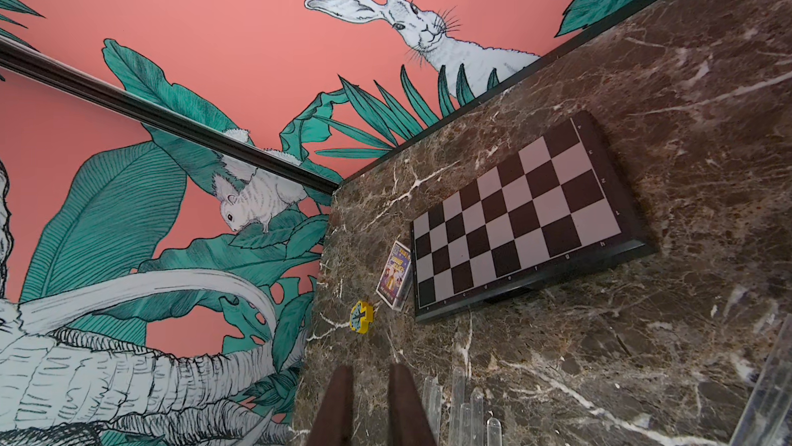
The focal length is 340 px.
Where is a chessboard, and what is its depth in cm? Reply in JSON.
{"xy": [546, 220], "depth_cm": 34.7}
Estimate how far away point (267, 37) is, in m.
0.549
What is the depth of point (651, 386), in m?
0.262
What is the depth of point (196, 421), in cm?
65.7
